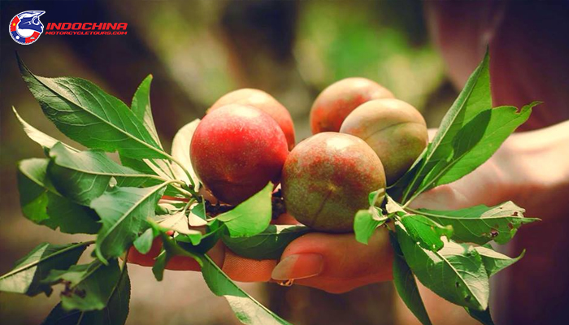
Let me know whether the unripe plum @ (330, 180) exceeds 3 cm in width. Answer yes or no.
yes
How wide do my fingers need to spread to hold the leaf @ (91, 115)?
2.4 cm
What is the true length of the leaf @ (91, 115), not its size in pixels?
7.7 cm
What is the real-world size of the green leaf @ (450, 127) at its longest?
7.9 cm
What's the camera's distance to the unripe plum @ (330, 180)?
28.6 cm
